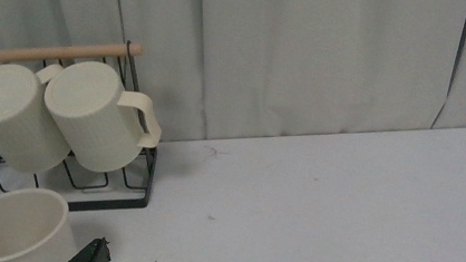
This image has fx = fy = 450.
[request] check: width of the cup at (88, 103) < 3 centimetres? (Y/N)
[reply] N
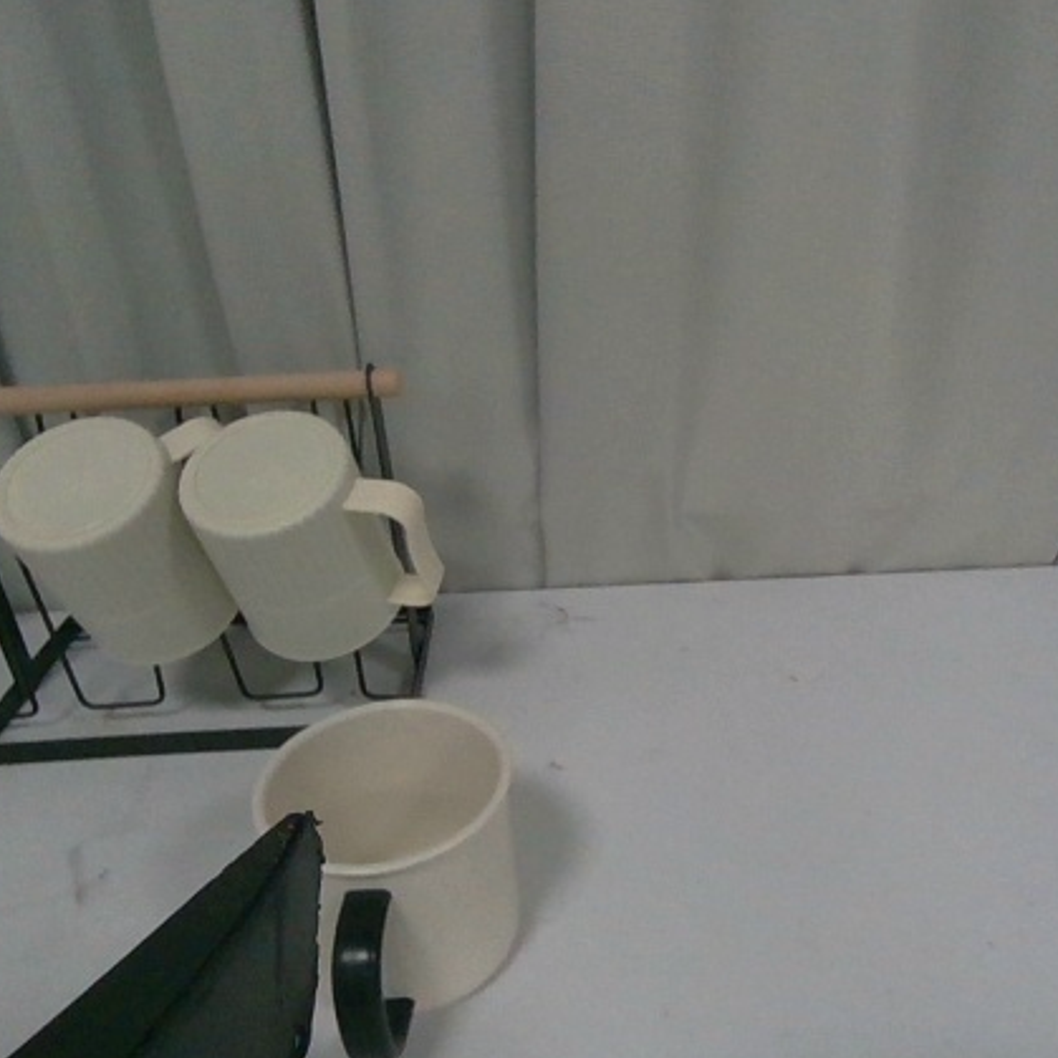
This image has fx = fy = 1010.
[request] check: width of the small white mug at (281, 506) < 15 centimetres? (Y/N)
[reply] Y
